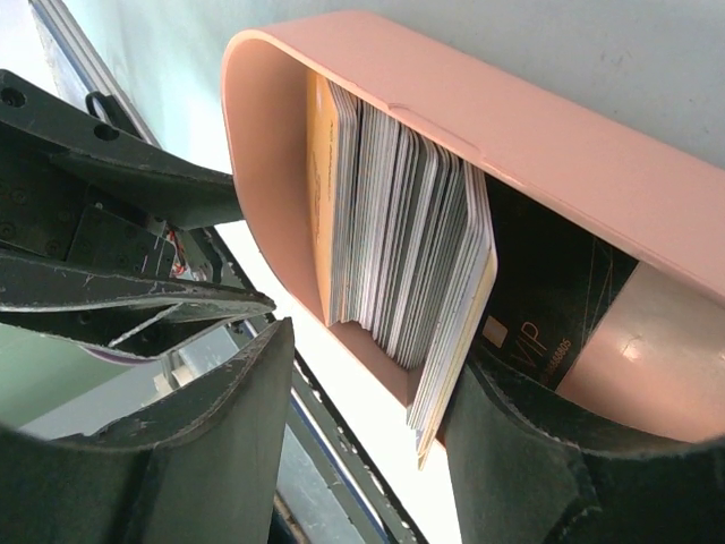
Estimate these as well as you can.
1. In this photo, does the surface at (x=655, y=394) lie less than 21 cm from the point the shot was taken from? (Y/N)
Y
2. does the surface at (x=677, y=61) exceed 20 cm in distance from the camera
(Y/N)
N
3. What's the z-distance of the surface at (x=143, y=415) from the camera?
Depth: 7.9 cm.
